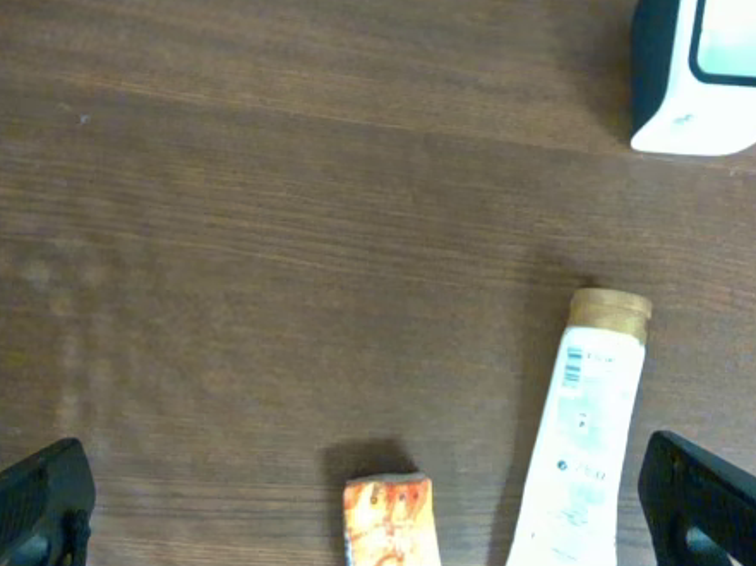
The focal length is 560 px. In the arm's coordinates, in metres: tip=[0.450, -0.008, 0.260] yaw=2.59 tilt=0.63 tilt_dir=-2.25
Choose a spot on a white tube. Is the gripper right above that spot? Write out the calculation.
White tube: at (564, 535)
Where the gripper would land: (327, 389)
Offset right in the image ≈ 0.147 m
Offset up in the image ≈ -0.087 m
Image right, in the arm's axes = (cos(yaw), sin(yaw)) = (cos(2.59), sin(2.59)) = (-0.852, 0.524)
Image up, in the arm's axes = (-sin(yaw), cos(yaw)) = (-0.524, -0.852)
Move = offset right × image right + offset up × image up = 0.147 × (-0.852, 0.524) + (-0.087) × (-0.524, -0.852) = (-0.080, 0.151) m
Target = tip + move = (0.450, -0.008) + (-0.080, 0.151) = (0.370, 0.143) m
Length of the move = √((-0.080)² + 0.151²) = 0.171 m
Lined up (within 0.02 m)? 0.171 ≥ 0.02, so no
